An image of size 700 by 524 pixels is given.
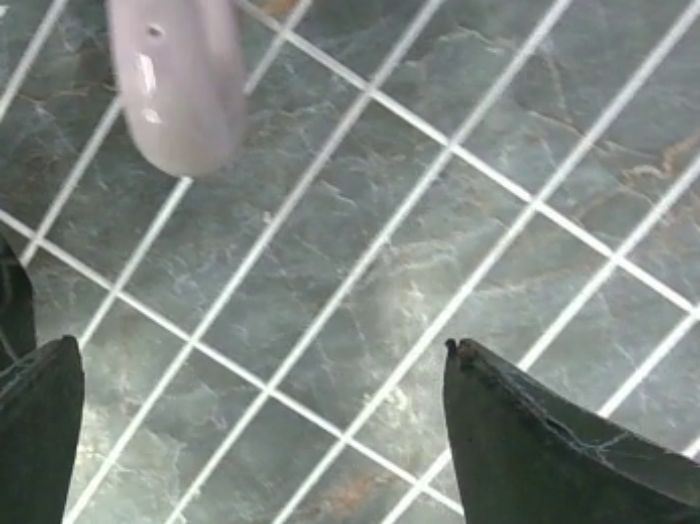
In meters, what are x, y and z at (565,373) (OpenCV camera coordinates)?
(0.072, 0.038, 0.273)

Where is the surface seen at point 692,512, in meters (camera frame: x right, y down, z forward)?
(0.031, 0.023, 0.075)

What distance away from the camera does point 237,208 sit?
257 mm

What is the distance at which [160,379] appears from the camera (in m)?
0.272

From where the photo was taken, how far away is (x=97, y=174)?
25.3 cm

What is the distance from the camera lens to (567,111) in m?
0.251

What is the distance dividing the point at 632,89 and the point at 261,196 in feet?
0.390

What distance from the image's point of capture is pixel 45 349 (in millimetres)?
131

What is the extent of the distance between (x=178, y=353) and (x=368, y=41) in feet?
0.399

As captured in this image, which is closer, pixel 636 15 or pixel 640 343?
pixel 636 15

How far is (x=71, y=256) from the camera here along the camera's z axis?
10.25 inches

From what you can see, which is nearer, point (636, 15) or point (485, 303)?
point (636, 15)

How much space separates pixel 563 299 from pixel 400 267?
54 millimetres

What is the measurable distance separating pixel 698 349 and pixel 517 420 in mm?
185

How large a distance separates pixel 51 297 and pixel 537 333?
16.6 centimetres

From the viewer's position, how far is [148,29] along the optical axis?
130 mm

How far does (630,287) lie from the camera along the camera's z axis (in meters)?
0.265

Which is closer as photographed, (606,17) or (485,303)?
(606,17)

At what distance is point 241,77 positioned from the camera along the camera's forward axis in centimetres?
14.6

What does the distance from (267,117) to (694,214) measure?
138 millimetres

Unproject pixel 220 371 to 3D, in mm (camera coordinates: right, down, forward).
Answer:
(-45, 38, 271)
